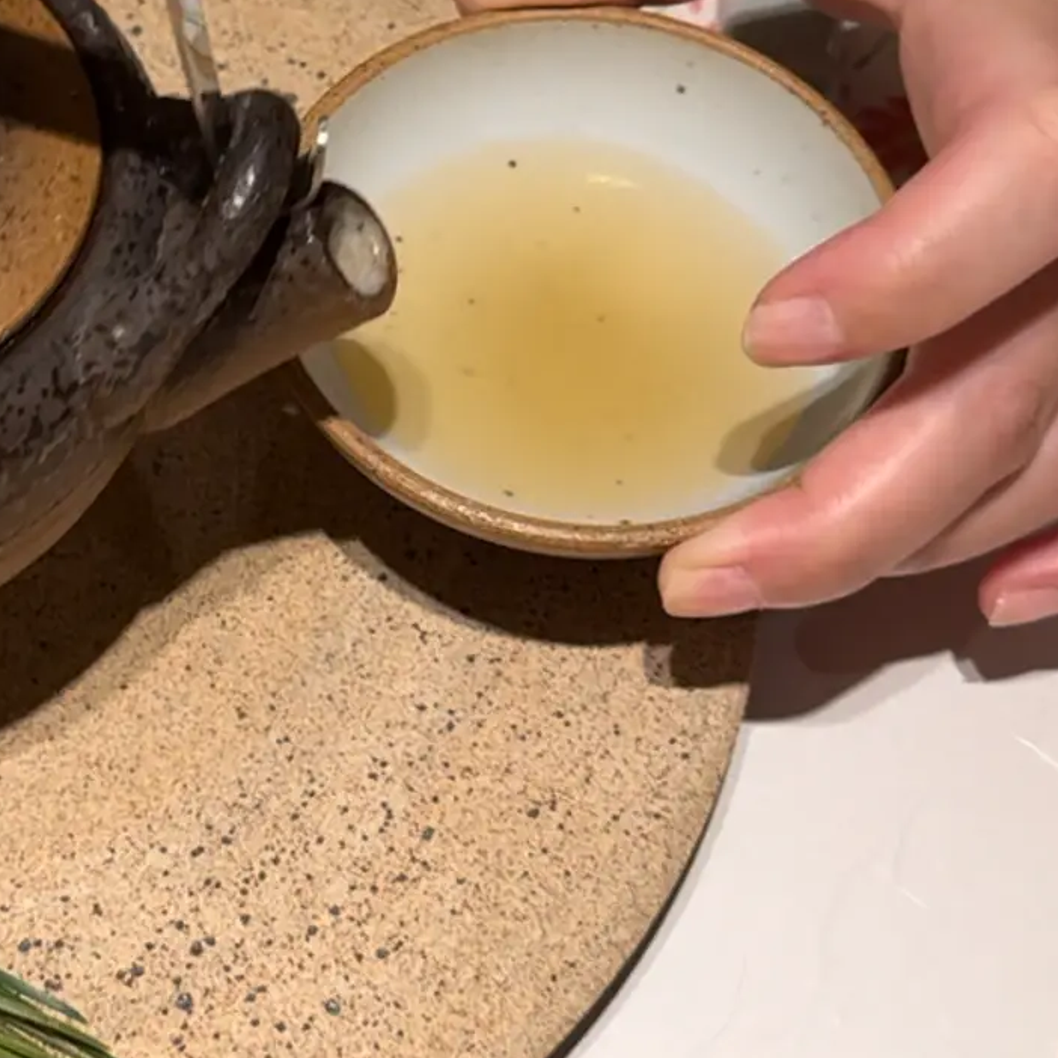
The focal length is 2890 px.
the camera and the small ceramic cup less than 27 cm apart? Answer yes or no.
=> No
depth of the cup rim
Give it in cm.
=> About 32.9 cm
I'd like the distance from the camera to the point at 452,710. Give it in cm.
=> About 33.7 cm
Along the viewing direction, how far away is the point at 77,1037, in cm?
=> About 31.5 cm
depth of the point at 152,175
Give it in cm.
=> About 30.8 cm
